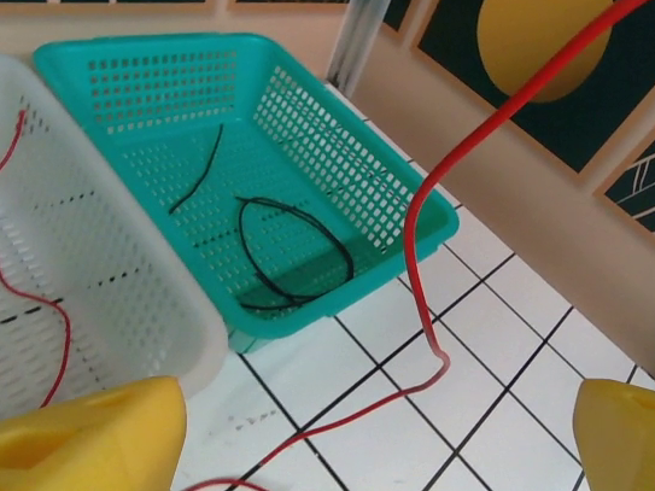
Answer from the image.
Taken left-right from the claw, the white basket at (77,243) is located 0.236m to the left.
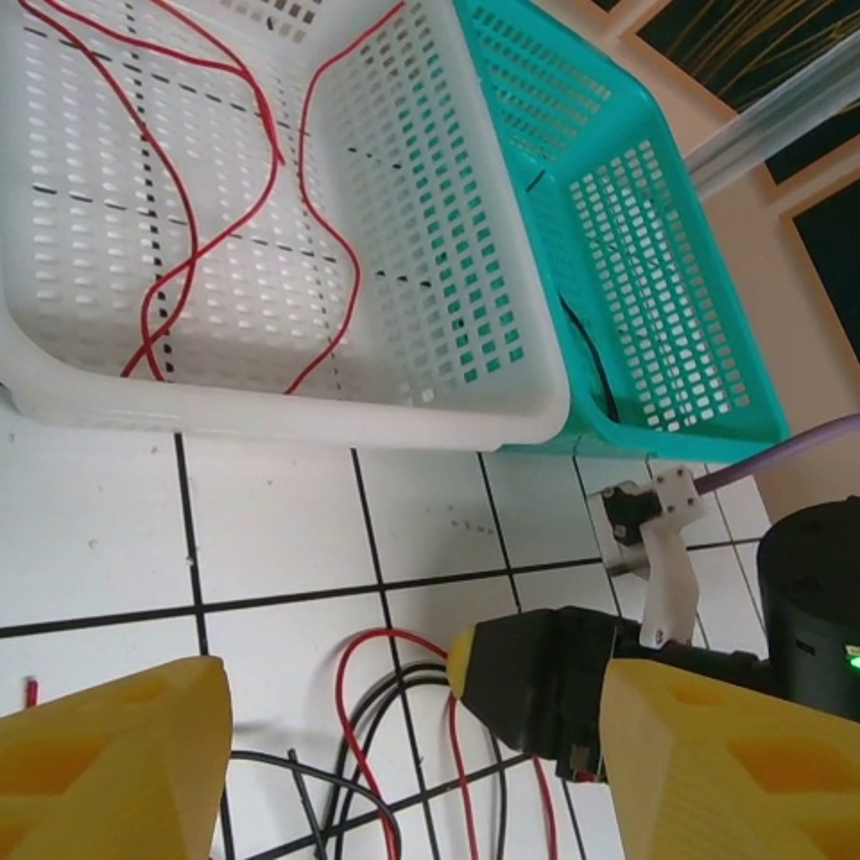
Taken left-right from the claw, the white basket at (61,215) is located 0.160m to the left.
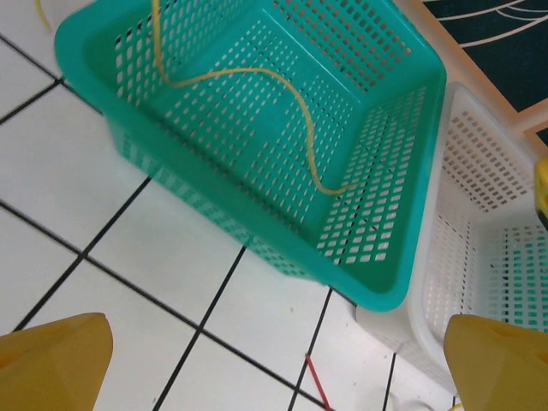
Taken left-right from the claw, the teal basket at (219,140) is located 0.053m to the left.
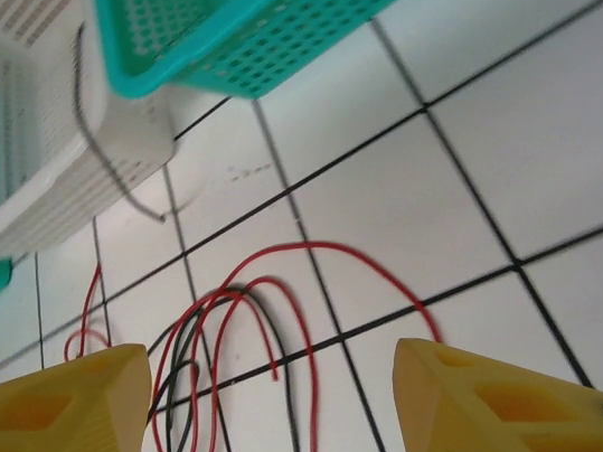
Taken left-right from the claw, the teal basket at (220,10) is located 0.021m to the left.
